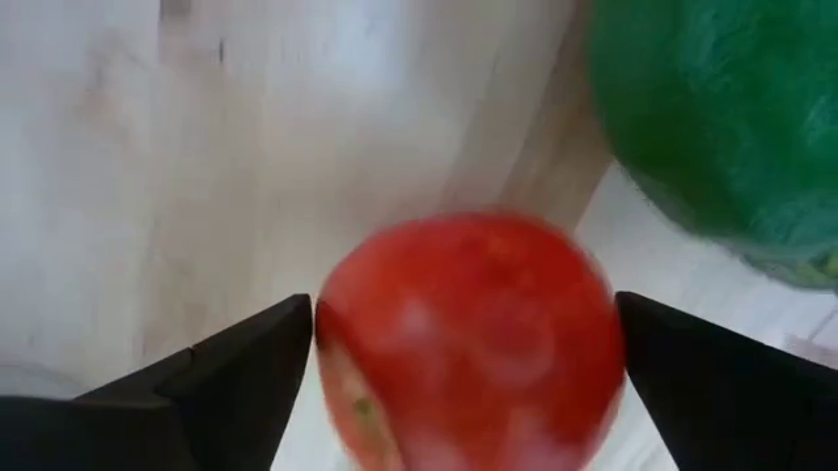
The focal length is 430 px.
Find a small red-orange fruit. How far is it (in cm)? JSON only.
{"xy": [470, 343], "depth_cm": 8.2}
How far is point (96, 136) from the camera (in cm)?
13.0
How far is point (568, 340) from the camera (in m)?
0.084
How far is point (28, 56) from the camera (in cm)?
12.1
